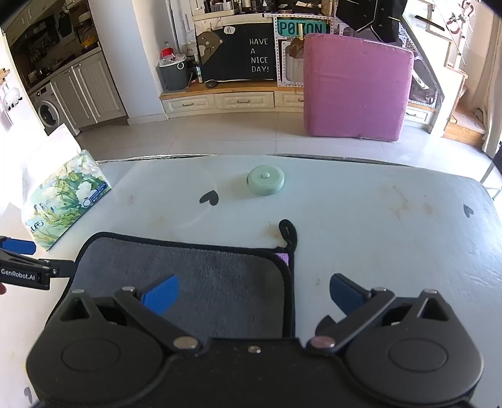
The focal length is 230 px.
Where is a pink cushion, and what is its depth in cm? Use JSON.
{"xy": [356, 88], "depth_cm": 124.0}
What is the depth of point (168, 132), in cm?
174.8
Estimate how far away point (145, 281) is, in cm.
24.3
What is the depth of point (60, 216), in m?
0.276
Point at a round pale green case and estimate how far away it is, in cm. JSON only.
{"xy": [266, 180], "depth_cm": 31.4}
